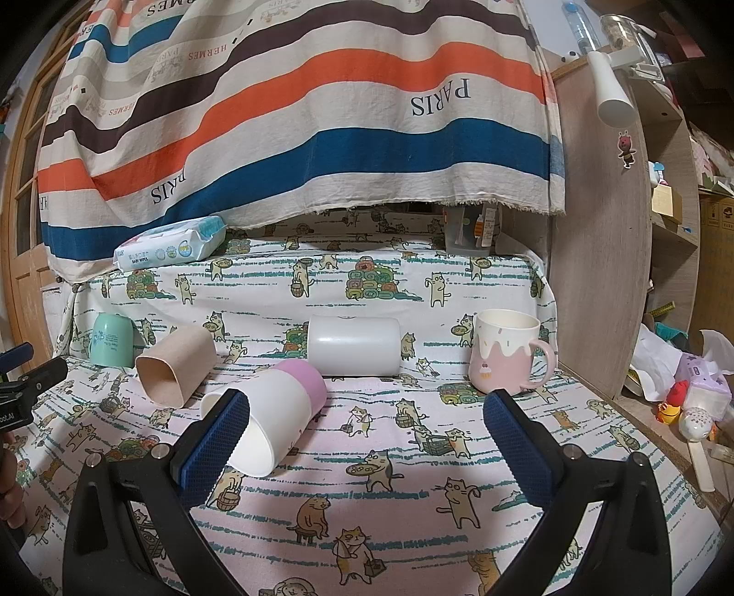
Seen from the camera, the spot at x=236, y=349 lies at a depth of 0.419 m.
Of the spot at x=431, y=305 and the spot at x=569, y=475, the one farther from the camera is the spot at x=431, y=305.
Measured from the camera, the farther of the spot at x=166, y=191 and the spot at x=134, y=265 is the spot at x=166, y=191.
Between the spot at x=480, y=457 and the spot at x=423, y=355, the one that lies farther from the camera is the spot at x=423, y=355.
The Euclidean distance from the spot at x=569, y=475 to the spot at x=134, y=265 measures 0.564 m.
